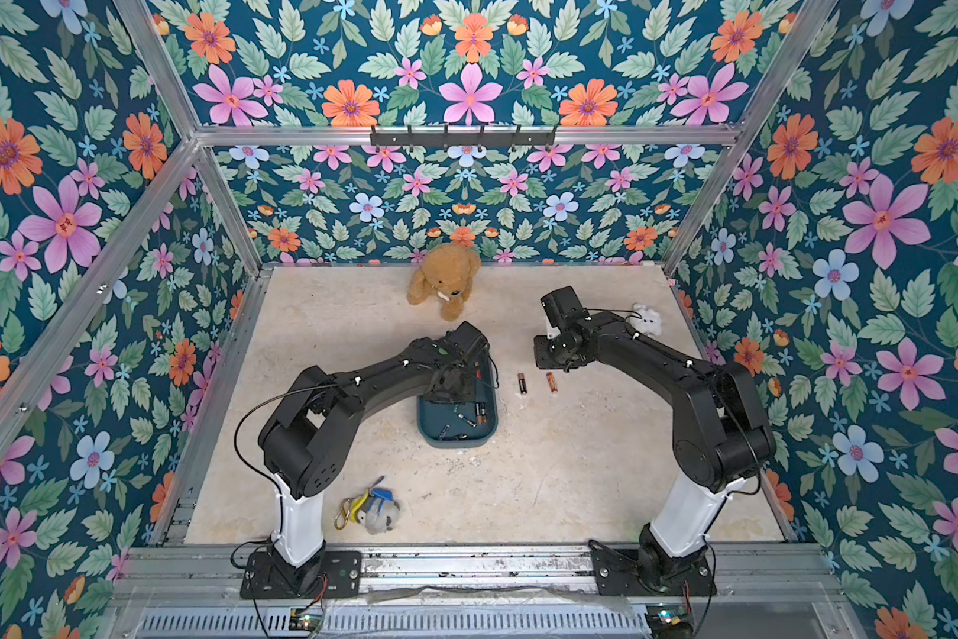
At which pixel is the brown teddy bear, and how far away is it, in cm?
(446, 274), 97.8 cm
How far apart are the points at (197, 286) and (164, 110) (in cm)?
37.6
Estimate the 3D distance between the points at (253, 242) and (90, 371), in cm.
58.0
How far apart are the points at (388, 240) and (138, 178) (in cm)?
57.6
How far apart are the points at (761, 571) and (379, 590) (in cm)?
67.8
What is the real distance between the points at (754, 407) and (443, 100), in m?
0.770
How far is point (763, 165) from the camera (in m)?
0.919
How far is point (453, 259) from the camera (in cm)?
97.6
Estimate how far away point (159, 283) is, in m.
0.884
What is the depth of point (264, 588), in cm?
74.0
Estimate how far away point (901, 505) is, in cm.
64.6
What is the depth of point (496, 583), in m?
0.748
